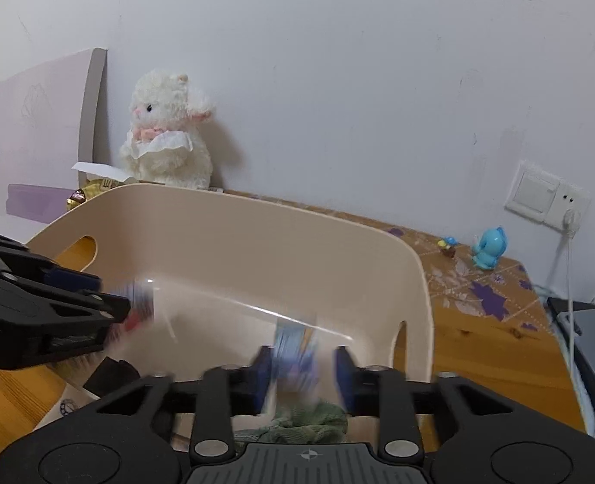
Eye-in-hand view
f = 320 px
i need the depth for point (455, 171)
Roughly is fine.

About 0.48 meters.

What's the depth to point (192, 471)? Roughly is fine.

About 0.05 meters.

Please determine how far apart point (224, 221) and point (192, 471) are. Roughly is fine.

About 0.26 meters.

